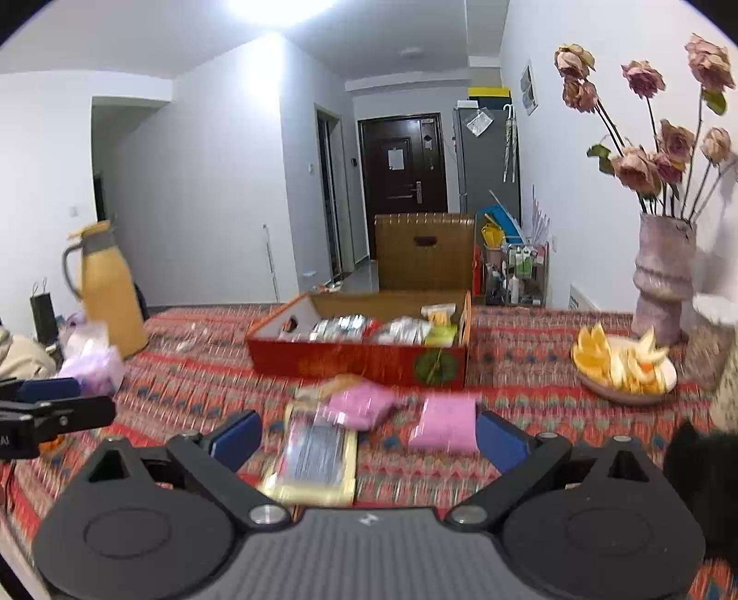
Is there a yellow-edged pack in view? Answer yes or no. Yes.
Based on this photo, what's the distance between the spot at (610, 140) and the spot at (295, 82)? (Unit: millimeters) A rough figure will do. Around 2956 millimetres.
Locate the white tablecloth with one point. White tablecloth not visible.
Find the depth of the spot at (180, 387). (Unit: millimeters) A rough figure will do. Around 503 millimetres.
